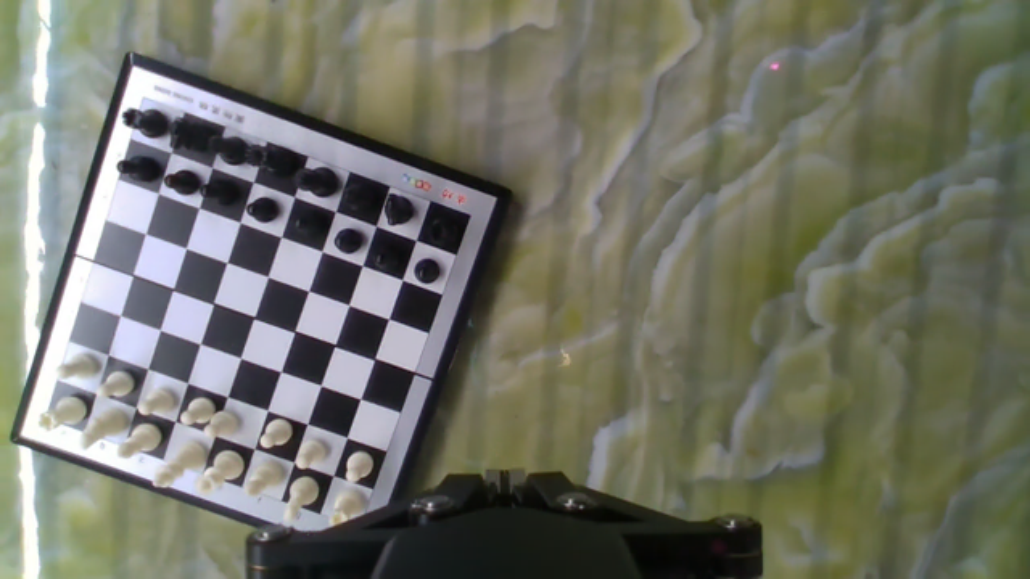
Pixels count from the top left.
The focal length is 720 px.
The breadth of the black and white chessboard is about 0.206 m.
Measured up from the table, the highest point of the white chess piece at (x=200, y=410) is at 0.034 m.
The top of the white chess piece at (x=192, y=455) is 0.031 m above the table.
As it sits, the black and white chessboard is 0.031 m tall.
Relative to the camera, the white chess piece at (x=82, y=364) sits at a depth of 0.384 m.
